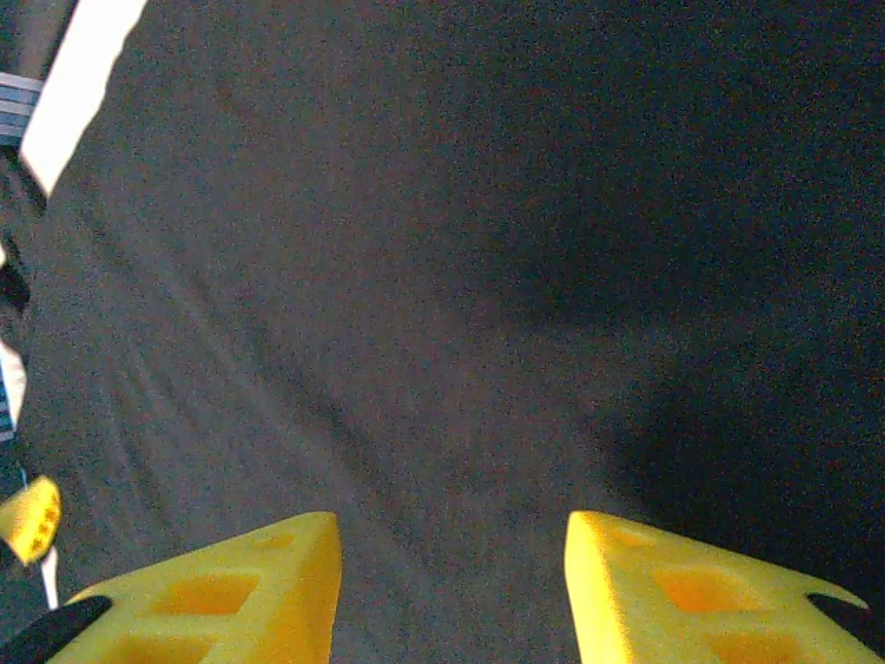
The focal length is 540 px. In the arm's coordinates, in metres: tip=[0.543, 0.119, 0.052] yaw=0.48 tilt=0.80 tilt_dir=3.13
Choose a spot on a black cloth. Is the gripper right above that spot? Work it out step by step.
Black cloth: at (397, 269)
Going straight down, the gripper lands at: (556, 482)
Offset right in the picture ≈ -0.048 m
Offset up in the picture ≈ 0.047 m
Picture right, in the arm's axes = (cos(yaw), sin(yaw)) = (cos(0.48), sin(0.48)) = (0.887, 0.462)
Picture up, in the arm's axes = (-sin(yaw), cos(yaw)) = (-0.462, 0.887)
Move = offset right × picture right + offset up × picture up = -0.048 × (0.887, 0.462) + 0.047 × (-0.462, 0.887) = (-0.064, 0.020) m
Goal = tip + move = (0.543, 0.119) + (-0.064, 0.020) = (0.479, 0.139) m
Length of the move = √((-0.064)² + 0.020²) = 0.067 m
Lined up (within 0.02 m)? 0.067 ≥ 0.02, so no
